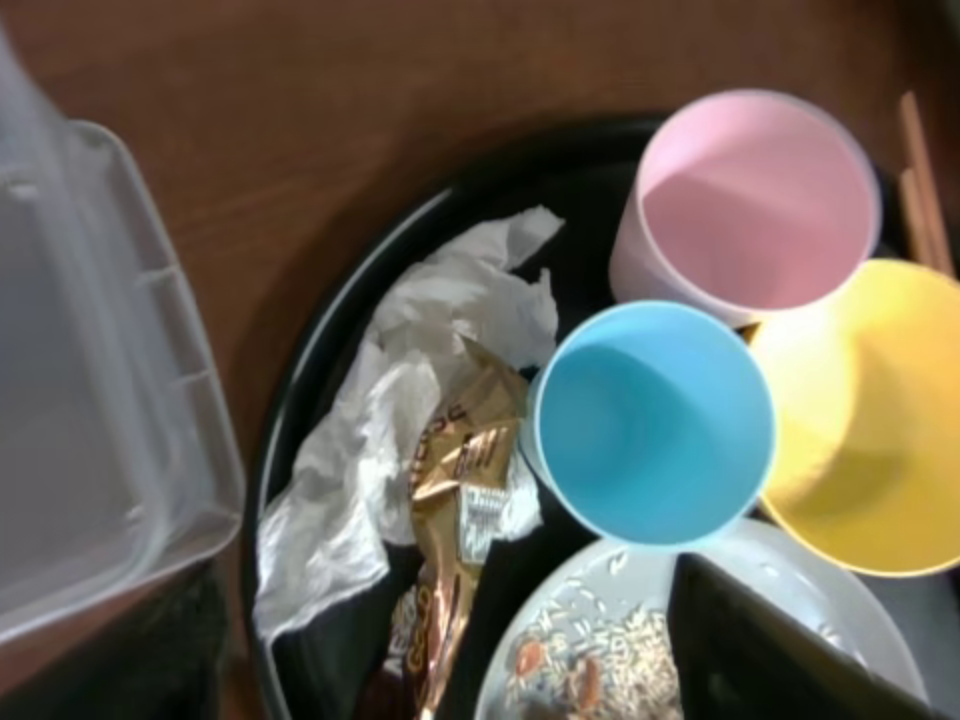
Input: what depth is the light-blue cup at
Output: 27.2 centimetres
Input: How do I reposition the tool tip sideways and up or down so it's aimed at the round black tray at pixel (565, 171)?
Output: right 5.0 centimetres; up 2.1 centimetres
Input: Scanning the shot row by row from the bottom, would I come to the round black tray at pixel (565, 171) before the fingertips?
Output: no
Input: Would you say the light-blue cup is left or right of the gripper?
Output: right
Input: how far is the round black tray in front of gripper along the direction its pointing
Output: 22.8 centimetres
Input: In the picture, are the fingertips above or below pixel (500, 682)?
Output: above
